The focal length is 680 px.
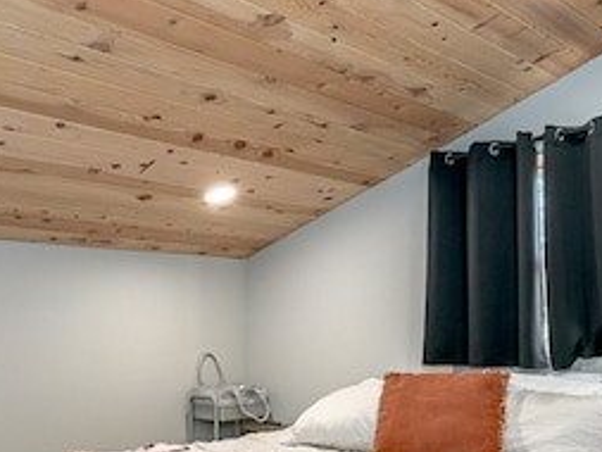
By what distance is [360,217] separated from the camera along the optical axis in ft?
13.4

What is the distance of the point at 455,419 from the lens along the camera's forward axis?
2.71 m

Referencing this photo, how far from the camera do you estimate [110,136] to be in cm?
272

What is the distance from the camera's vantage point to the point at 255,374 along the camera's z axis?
179 inches

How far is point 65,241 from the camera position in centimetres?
362

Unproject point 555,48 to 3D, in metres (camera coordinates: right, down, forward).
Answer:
(1.01, -0.70, 3.25)

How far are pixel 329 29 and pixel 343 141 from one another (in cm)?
92

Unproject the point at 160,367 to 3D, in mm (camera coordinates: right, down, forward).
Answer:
(-872, 875, 4092)

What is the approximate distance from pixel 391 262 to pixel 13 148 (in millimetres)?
2153

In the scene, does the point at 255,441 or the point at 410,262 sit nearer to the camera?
the point at 255,441

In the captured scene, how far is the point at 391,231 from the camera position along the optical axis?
3957 millimetres

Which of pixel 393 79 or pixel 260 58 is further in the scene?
pixel 393 79

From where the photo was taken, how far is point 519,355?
133 inches

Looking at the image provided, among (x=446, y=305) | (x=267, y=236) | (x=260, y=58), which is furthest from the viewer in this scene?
(x=267, y=236)

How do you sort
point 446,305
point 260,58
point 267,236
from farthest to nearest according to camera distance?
1. point 267,236
2. point 446,305
3. point 260,58

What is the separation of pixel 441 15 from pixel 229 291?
2.42m

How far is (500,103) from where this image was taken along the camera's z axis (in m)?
3.54

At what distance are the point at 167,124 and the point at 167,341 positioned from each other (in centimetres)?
180

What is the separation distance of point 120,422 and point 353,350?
1.43 metres

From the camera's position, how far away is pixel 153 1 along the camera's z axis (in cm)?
214

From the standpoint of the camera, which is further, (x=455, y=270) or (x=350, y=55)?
(x=455, y=270)

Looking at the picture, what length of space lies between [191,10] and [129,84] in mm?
374

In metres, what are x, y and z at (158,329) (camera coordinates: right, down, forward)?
(-0.89, 0.64, 4.11)
